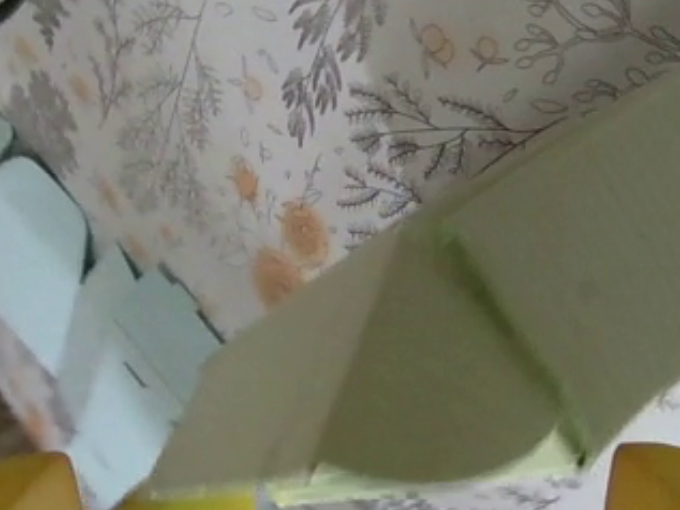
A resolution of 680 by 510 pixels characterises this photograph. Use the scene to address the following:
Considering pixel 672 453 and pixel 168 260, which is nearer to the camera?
pixel 672 453

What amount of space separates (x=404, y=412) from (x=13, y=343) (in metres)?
0.673

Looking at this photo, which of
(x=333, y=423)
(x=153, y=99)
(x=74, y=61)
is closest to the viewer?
(x=333, y=423)

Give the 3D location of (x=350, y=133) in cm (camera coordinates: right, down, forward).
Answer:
(0.4, -4.5, 30.7)

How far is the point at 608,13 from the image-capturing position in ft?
0.710

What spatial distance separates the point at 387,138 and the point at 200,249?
159 mm

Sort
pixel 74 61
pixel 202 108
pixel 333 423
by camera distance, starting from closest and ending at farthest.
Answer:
pixel 333 423, pixel 202 108, pixel 74 61

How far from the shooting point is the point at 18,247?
547 millimetres

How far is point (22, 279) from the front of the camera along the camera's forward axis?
0.572 meters

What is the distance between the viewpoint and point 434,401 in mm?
117

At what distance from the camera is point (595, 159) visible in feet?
0.444

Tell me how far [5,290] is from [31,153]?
12.7 centimetres

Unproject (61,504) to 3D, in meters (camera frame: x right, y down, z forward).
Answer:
(-0.030, 0.026, 0.091)

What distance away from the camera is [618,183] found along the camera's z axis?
0.136 m

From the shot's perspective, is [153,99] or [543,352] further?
[153,99]

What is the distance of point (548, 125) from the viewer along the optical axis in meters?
0.245

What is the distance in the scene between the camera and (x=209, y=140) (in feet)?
1.235

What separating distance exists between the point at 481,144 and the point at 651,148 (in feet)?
0.416

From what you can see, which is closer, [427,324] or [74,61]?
[427,324]

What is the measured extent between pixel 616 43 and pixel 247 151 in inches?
7.08

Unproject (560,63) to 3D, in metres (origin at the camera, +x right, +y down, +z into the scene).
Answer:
(0.062, -0.054, 0.233)

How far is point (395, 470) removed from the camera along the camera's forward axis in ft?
0.365

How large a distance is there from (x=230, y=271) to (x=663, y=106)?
291 millimetres
